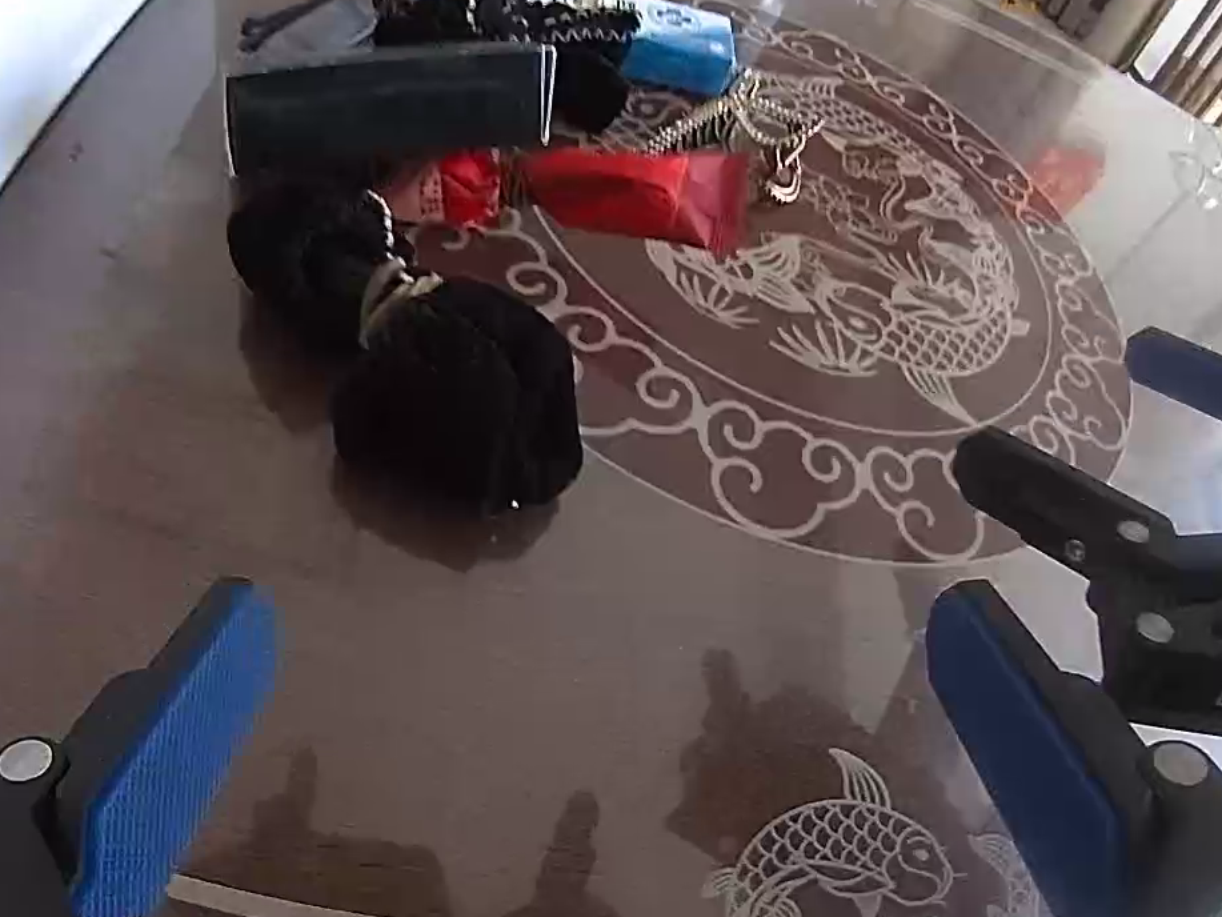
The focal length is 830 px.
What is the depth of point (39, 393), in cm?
19.8
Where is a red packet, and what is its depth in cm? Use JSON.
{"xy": [685, 200], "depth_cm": 28.8}
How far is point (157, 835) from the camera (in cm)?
7.0
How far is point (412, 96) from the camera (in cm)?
23.5
